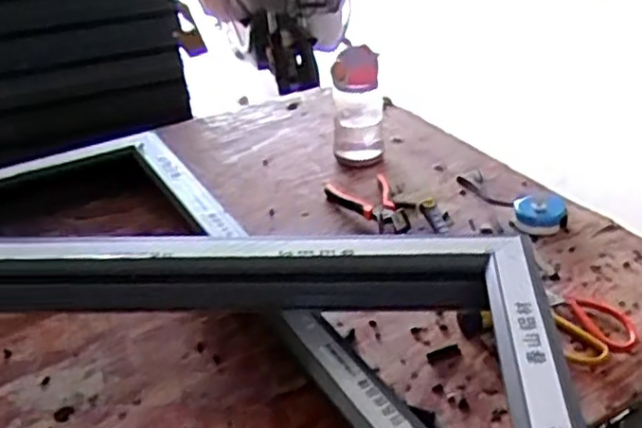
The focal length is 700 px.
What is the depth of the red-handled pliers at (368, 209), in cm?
98.8
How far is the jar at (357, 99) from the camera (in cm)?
110.0
